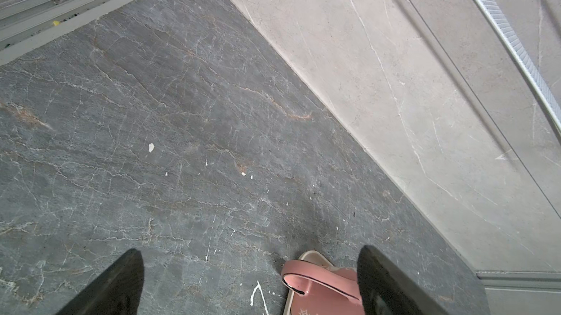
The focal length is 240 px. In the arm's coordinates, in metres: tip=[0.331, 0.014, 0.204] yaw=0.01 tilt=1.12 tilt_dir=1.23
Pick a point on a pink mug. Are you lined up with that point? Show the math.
Pink mug: at (325, 314)
Going straight down, the gripper lands at: (130, 277)
Error right in the picture ≈ 0.197 m
Error up in the picture ≈ -0.034 m
Picture right, in the arm's axes = (cos(yaw), sin(yaw)) = (cos(0.01), sin(0.01)) = (1.000, 0.010)
Picture up, in the arm's axes = (-sin(yaw), cos(yaw)) = (-0.010, 1.000)
Move = error right · picture right + error up · picture up = 0.197 · (1.000, 0.010) + (-0.034) · (-0.010, 1.000) = (0.197, -0.032) m
Target = tip + move = (0.331, 0.014) + (0.197, -0.032) = (0.528, -0.018) m
Length of the move = √(0.197² + (-0.032)²) = 0.200 m
Lined up (within 0.02 m)? 0.200 ≥ 0.02, so no
